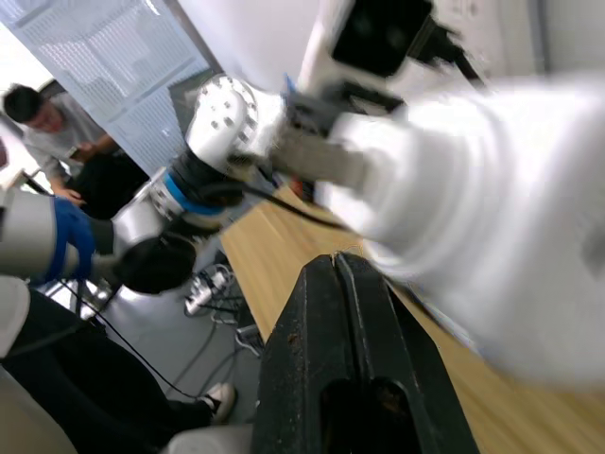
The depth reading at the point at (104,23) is 118 cm.
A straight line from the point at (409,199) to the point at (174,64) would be 144 cm long.
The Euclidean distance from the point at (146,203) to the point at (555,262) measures 30 cm.
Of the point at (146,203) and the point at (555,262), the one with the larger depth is the point at (146,203).
